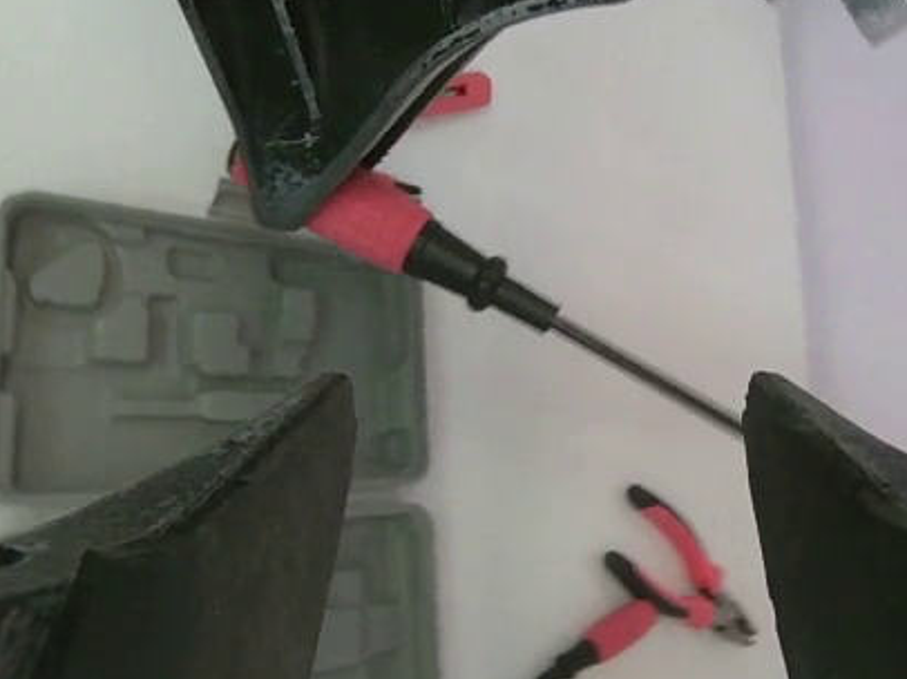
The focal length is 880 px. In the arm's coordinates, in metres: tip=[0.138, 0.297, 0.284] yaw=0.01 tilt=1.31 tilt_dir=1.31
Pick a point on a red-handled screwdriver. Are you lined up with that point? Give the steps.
Red-handled screwdriver: pixel (369, 215)
Spot straight below the gripper: (53, 488)
Gap right in the picture ≈ 0.011 m
Gap up in the picture ≈ 0.058 m
Picture right, in the arm's axes = (cos(yaw), sin(yaw)) = (cos(0.01), sin(0.01)) = (1.000, 0.010)
Picture up, in the arm's axes = (-sin(yaw), cos(yaw)) = (-0.010, 1.000)
Move = gap right * picture right + gap up * picture up = 0.011 * (1.000, 0.010) + 0.058 * (-0.010, 1.000) = (0.010, 0.058) m
Target = tip + move = (0.138, 0.297) + (0.010, 0.058) = (0.148, 0.355) m
Distance to move = sqrt(0.010^2 + 0.058^2) = 0.059 m
Lined up (within 0.02 m)? 0.059 >= 0.02, so no
